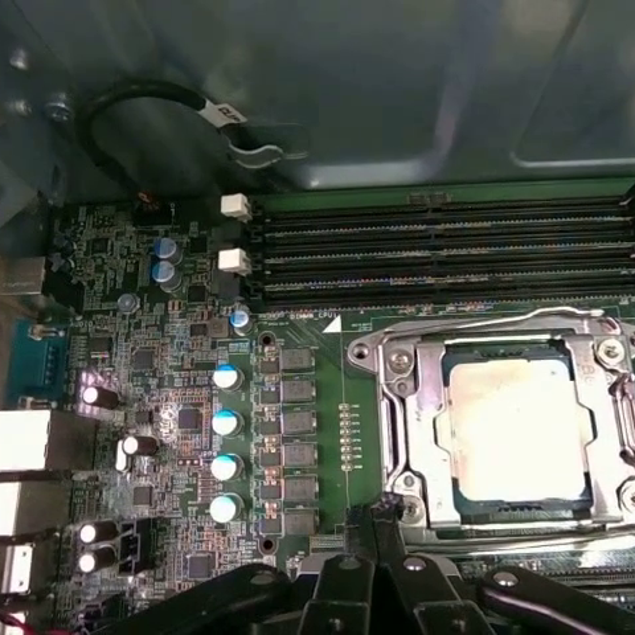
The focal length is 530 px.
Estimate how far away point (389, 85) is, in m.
0.15
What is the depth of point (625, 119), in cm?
16.9
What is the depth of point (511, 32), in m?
0.13
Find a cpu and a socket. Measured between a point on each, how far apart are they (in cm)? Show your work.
Cpu: pixel (515, 426), depth ≈ 16.6 cm
Socket: pixel (414, 437), depth ≈ 16.8 cm
Gap in the image plane ≈ 3.2 cm
Depth gap = 16.8 − 16.6 = 0.2 cm
Straight-line distance = √(gap in the image plane² + depth gap²) = √(3.2² + 0.2²) = 3.2 cm
